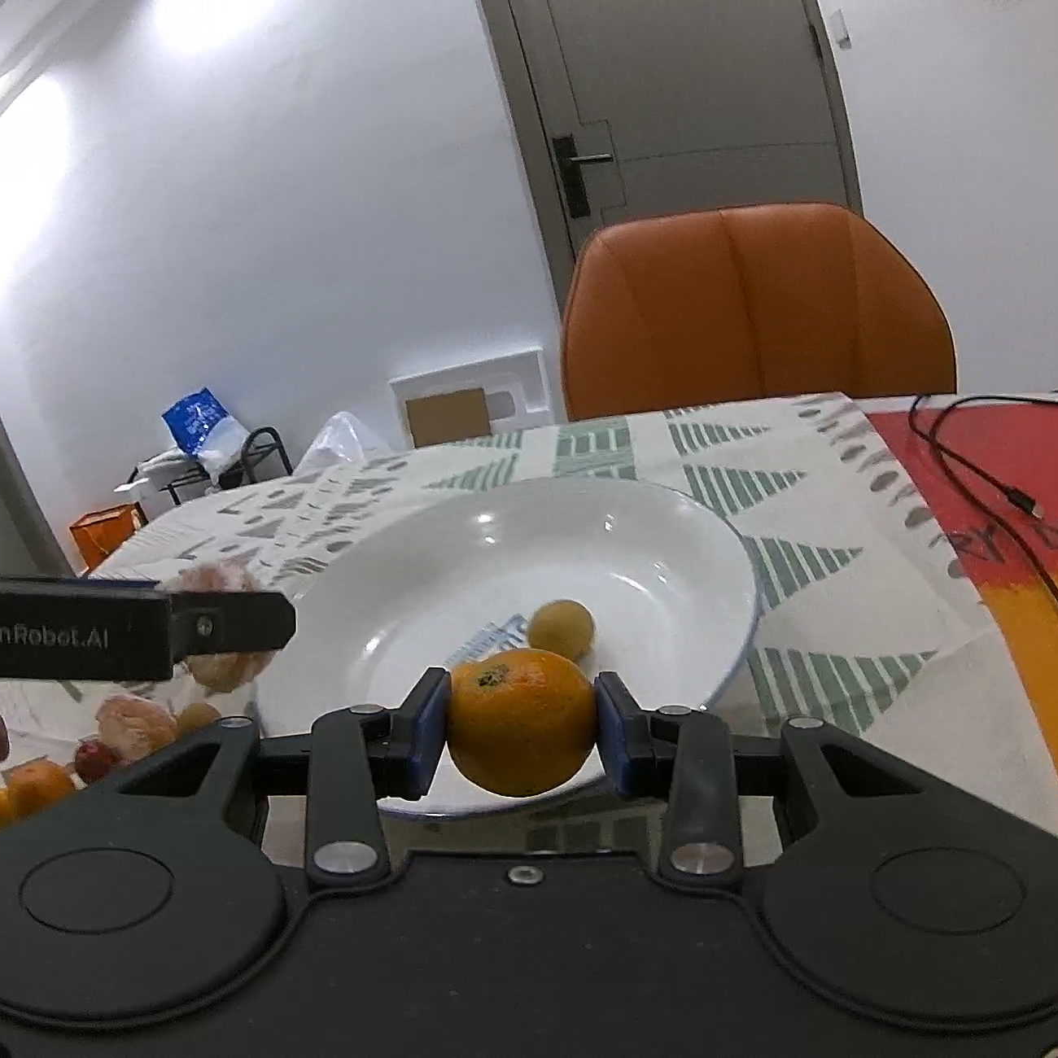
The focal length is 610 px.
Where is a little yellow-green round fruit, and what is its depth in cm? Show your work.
Location: (561, 627)
Edge pixels: (531, 616), (594, 639)
Size in pixels = sqrt((594 - 531)^2 + (639 - 616)^2) = 67 px
Real size ≈ 2.7 cm
Distance = focal length * real size / size in pixels = 610 * 2.7 / 67 = 24.6 cm
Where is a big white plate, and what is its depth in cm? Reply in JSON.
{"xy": [639, 554], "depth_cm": 27.6}
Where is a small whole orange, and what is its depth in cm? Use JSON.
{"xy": [521, 721], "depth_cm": 11.1}
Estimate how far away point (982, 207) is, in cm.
73.1
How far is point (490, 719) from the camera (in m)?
0.112
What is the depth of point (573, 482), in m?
0.308
